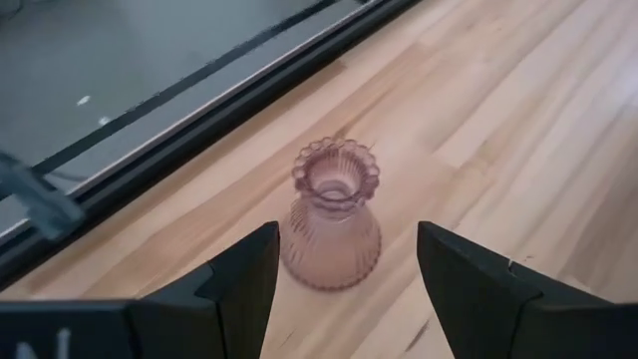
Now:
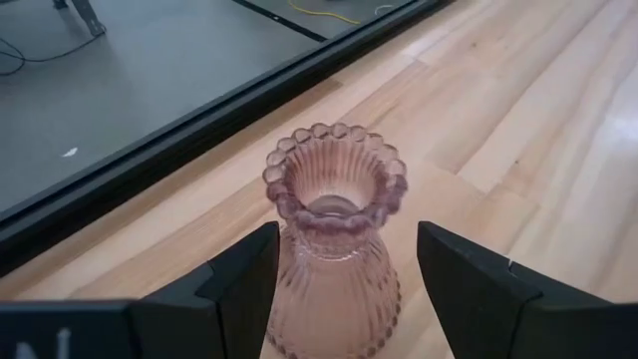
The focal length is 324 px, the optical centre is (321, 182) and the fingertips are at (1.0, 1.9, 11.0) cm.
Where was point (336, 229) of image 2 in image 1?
[334, 209]
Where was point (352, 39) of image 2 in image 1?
[358, 23]
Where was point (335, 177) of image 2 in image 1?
[336, 170]
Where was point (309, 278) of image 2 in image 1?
[317, 232]
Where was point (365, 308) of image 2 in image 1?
[354, 252]
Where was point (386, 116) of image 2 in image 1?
[383, 98]
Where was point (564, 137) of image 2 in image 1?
[531, 119]
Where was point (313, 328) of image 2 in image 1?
[319, 262]
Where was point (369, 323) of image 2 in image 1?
[356, 262]
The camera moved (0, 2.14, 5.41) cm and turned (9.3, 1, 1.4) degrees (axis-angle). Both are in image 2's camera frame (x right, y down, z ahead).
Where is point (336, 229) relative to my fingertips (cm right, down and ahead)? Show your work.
Same point in image 1: (334, 209)
Lens distortion: small
Corrected for the turn = (334, 209) rotated by (-9.3, -1, -1.4) degrees = (330, 263)
Shift in y = 263 − 229 = 34 px
Pixels from centre = 263 − 182 = 81 px
Depth = (focal length × move down − pixels from centre × move ahead) / shift = (324 × 2.14 − 81 × 5.41) / 34 = (693.36 − 438.21) / 34 = 255.15 / 34 = 7.5 cm
Right of the camera = (x − centre x) × depth / focal length = (336 − 321) × 7.5 / 324 = 0.3 cm
Down from the camera = (y − centre y) × depth / focal length = (229 − 182) × 7.5 / 324 = 1.1 cm
Offset = (right, down, depth) − fingertips = (0.3, 1.1, 7.5) − (1.0, 1.9, 11.0) = (-0.7, -0.8, -3.5) cm
Is that point where the fingertips would close? no
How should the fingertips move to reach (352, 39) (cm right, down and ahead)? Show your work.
Same point in image 1: (358, 23)
Lens distortion: small
Corrected for the turn = (358, 23) rotated by (-9.3, -1, -1.4) degrees = (347, 83)
Shift in y = 83 − 39 = 44 px
Pixels from centre = 83 − 182 = -99 px
Depth = (focal length × move down − pixels from centre × move ahead) / shift = (324 × 2.14 − (-99) × 5.41) / 44 = (693.36 − (-535.59)) / 44 = 1228.95 / 44 = 27.9 cm
Right of the camera = (x − centre x) × depth / focal length = (352 − 321) × 27.9 / 324 = 2.7 cm
Down from the camera = (y − centre y) × depth / focal length = (39 − 182) × 27.9 / 324 = -12.3 cm
Offset = (right, down, depth) − fingertips = (2.7, -12.3, 27.9) − (1.0, 1.9, 11.0) = (1.7, -14.2, 16.9) cm
Is that point where the fingertips would close? no
